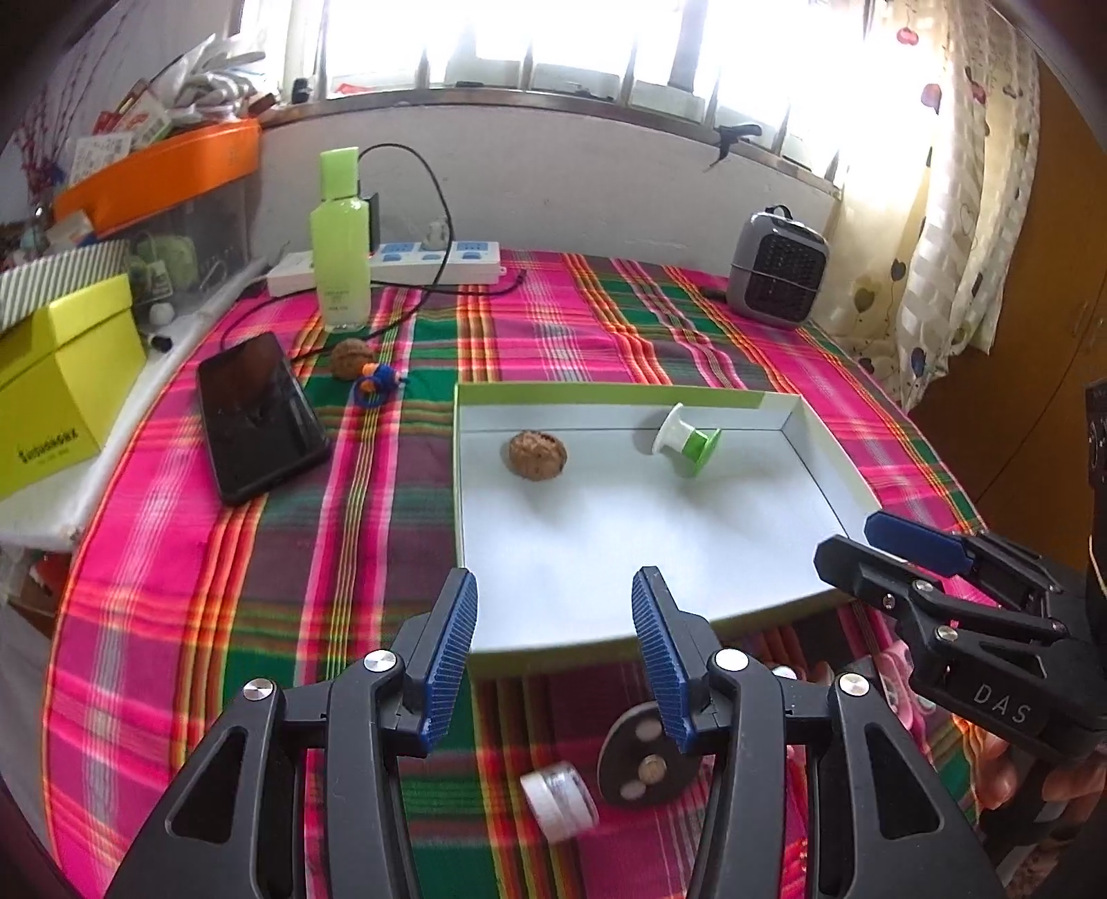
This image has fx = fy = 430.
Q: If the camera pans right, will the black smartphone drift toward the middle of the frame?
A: No
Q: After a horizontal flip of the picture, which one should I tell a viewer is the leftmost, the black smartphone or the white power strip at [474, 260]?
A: The white power strip
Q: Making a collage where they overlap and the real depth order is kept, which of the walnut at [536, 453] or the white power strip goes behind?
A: The white power strip
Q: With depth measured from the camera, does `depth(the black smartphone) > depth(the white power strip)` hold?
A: No
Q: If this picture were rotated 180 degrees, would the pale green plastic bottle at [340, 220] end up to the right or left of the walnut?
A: Right
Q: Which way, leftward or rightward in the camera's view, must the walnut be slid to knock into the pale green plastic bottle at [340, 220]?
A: Leftward
